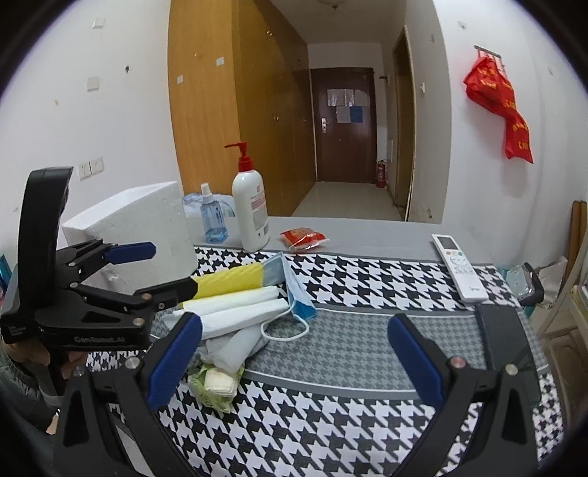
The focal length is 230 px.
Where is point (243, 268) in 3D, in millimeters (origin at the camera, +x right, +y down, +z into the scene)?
(-59, 22, 259)

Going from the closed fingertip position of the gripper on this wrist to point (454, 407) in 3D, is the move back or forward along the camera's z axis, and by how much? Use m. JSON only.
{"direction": "back", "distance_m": 0.087}

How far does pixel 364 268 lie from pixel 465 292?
16.6 centimetres

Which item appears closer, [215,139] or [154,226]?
[154,226]

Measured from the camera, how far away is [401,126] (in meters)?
2.093

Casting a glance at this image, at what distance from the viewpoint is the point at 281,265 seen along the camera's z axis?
31.3cm

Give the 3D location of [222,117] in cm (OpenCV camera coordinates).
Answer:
(-47.7, -87.2, 125.1)

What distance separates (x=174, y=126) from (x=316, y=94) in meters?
2.663

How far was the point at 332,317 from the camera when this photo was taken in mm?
264

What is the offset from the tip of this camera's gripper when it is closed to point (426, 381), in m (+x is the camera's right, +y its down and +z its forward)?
(0.049, 0.014, -0.065)

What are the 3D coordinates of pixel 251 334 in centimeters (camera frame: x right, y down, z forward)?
(-4.3, 8.7, 21.5)

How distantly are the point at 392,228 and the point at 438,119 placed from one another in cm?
115.0

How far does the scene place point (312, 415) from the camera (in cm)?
16.0

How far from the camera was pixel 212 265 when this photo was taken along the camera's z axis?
390 mm

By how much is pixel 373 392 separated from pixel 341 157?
12.427 feet

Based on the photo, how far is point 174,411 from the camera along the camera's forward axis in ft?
0.515

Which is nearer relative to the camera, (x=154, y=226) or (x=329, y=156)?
(x=154, y=226)

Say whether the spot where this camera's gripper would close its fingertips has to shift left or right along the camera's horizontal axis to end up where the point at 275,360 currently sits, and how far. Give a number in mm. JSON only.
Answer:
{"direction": "left", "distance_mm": 21}

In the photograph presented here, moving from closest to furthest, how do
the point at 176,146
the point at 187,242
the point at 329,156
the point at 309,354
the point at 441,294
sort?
the point at 309,354 < the point at 441,294 < the point at 187,242 < the point at 176,146 < the point at 329,156

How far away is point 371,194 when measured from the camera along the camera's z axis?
10.079ft

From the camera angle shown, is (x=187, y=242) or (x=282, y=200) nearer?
(x=187, y=242)

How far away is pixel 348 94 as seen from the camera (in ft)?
9.537

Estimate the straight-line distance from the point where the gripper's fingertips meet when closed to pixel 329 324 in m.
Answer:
0.141

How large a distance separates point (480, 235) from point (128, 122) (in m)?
2.344

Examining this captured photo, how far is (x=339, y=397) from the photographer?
173mm

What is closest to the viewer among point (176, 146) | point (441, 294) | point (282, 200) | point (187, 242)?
point (441, 294)

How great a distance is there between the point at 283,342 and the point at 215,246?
11.20 inches
